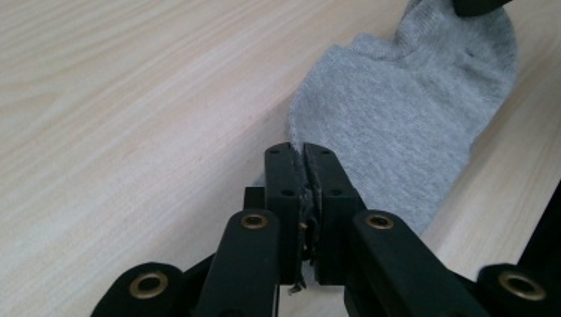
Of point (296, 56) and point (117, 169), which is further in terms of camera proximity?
point (296, 56)

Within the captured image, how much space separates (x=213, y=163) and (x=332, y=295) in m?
0.087

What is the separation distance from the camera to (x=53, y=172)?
157mm

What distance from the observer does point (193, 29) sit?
0.708 ft

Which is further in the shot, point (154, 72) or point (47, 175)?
point (154, 72)

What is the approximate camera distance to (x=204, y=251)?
0.149 meters

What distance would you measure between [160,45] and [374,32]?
0.150m

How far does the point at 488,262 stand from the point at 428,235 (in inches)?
1.23

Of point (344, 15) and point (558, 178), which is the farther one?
point (344, 15)

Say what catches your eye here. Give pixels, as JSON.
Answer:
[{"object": "grey sock", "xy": [409, 103]}]

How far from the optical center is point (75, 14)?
20.9 centimetres

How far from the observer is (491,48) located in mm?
184

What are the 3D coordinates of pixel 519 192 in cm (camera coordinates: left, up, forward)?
(-13.6, -1.9, 18.8)

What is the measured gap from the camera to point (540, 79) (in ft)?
0.774

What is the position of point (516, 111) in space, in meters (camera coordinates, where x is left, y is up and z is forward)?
(-0.156, 0.031, 0.218)

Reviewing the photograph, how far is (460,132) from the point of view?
0.182m

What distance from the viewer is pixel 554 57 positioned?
25.0 centimetres

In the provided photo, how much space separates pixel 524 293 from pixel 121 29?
236 millimetres
